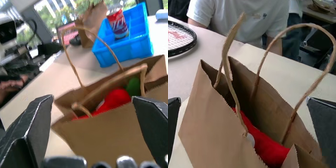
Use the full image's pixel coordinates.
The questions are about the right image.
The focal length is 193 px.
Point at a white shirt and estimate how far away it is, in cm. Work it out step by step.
Pixel: (240, 2)
Edges: (187, 12), (288, 12)
Size in pixels = 288 - 187 = 101 px
Actual size ≈ 48.7 cm
Depth = focal length * actual size / size in pixels = 193 * 48.7 / 101 = 93.1 cm
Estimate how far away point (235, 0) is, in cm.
85.3
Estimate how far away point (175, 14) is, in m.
0.860
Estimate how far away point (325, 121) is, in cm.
8.9
